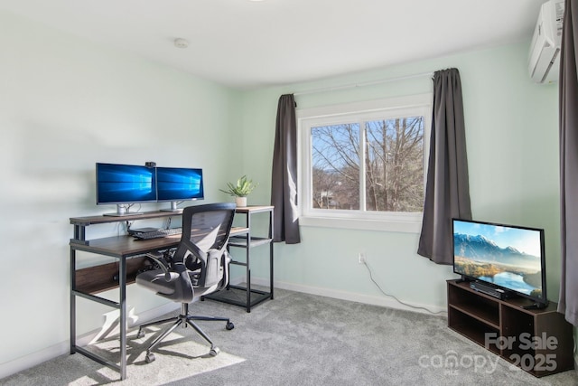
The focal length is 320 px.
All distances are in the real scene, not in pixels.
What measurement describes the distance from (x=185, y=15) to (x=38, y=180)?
153 centimetres

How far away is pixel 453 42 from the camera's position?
2678mm

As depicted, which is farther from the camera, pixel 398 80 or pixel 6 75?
pixel 398 80

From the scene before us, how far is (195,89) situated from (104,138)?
46.5 inches

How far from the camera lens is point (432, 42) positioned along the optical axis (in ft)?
8.71

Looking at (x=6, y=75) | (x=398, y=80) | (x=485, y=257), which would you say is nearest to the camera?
(x=6, y=75)

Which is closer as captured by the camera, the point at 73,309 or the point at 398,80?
the point at 73,309

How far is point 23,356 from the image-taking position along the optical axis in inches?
85.5

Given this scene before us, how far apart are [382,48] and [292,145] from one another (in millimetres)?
1393

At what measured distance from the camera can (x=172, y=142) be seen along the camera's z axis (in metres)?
3.22

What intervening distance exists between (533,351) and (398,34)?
95.8 inches

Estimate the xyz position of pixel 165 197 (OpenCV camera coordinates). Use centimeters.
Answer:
(-110, 4, 288)

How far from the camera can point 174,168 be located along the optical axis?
298cm

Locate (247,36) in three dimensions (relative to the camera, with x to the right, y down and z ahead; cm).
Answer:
(-33, -122, 253)

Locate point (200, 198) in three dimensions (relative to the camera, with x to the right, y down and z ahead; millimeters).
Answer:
(-874, 54, 3223)

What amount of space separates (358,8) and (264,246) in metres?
2.74

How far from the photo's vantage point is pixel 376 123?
3416 millimetres

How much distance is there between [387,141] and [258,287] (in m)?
2.24

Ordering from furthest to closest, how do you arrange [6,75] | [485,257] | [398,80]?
[398,80] → [485,257] → [6,75]

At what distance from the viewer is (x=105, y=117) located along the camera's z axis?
266 cm

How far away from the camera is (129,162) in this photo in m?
2.83

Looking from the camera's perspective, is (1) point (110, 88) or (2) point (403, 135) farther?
(2) point (403, 135)

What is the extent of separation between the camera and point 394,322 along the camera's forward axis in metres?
2.88
